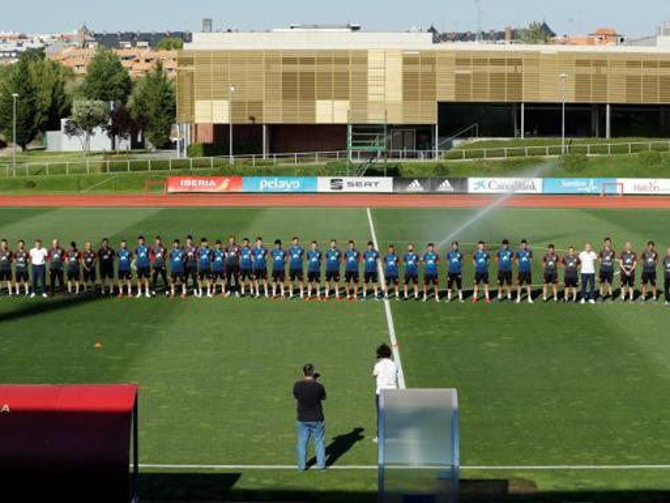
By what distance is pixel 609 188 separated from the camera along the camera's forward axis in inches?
2528

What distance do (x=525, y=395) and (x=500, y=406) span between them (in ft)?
2.99

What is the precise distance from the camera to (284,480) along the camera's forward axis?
16.5m

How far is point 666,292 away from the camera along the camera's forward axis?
3066cm

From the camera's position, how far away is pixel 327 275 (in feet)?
104

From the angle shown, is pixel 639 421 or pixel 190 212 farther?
pixel 190 212

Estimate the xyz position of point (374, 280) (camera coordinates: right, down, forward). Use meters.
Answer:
(0.96, 0.70, 32.02)

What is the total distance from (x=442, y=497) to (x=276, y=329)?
47.9 ft

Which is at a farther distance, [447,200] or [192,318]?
[447,200]

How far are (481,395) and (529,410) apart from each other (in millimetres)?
1144

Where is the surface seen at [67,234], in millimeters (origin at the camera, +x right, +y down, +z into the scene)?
(-9332, -592, 45419)

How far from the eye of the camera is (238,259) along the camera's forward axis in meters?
31.8

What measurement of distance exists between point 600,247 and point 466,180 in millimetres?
23688

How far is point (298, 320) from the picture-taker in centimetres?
2826

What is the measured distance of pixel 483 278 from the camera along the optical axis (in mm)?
31248

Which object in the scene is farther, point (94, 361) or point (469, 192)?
point (469, 192)

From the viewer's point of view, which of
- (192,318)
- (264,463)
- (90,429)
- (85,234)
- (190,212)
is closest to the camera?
(90,429)

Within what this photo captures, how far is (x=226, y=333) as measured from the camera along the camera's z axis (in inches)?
1045

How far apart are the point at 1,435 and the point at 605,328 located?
17002 millimetres

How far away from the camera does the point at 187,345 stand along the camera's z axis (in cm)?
2519

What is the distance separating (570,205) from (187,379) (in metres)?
37.6

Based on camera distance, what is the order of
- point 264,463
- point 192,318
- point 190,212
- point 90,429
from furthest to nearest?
point 190,212 → point 192,318 → point 264,463 → point 90,429

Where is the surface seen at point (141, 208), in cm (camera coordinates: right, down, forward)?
(-841, -188, 5678)
